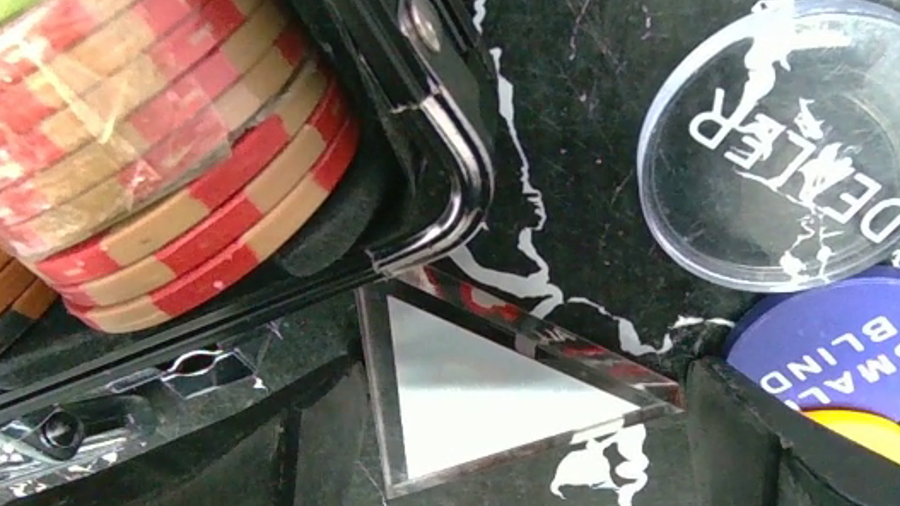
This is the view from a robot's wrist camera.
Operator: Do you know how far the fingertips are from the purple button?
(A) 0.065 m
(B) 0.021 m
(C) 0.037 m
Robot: A
